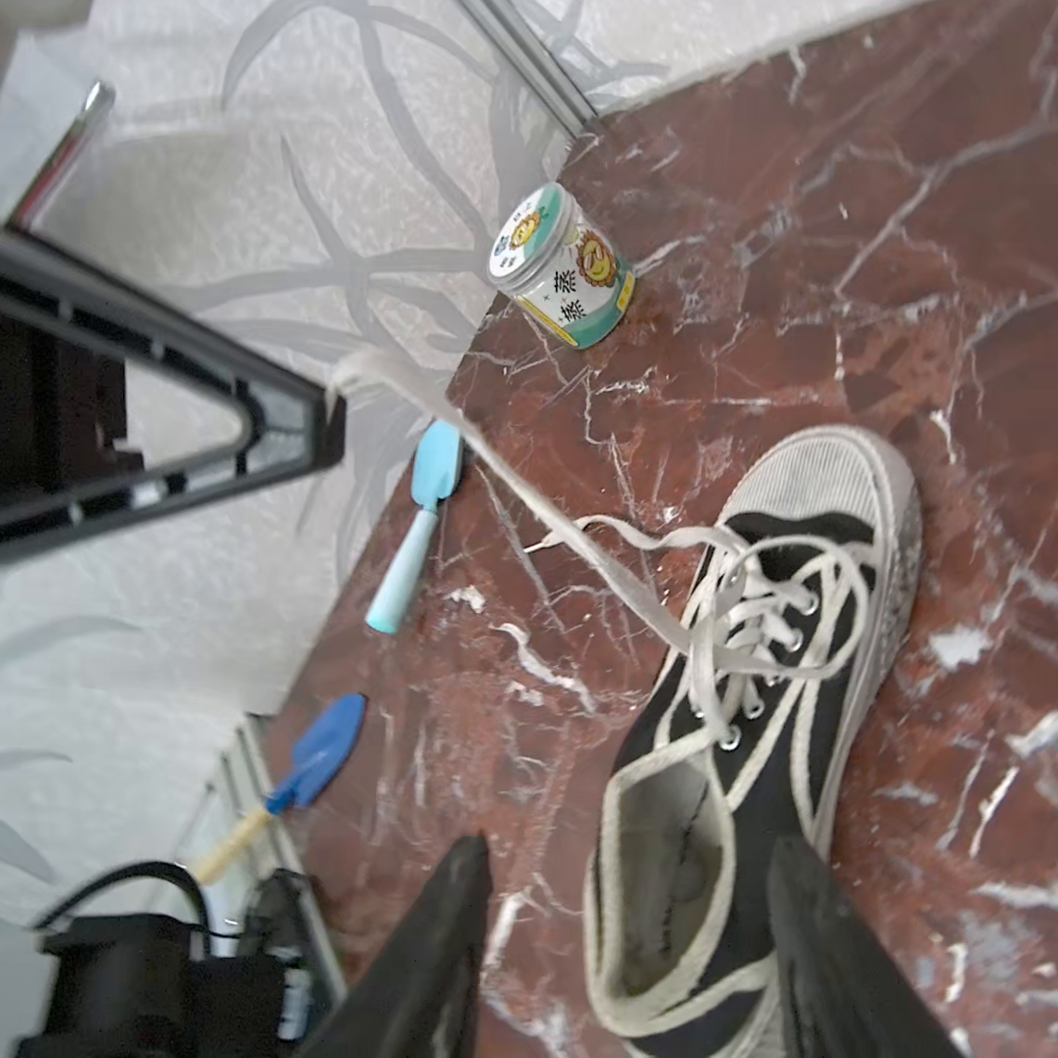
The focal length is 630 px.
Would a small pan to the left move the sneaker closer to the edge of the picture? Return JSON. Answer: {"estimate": "yes"}
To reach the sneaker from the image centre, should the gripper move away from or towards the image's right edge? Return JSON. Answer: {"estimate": "towards"}
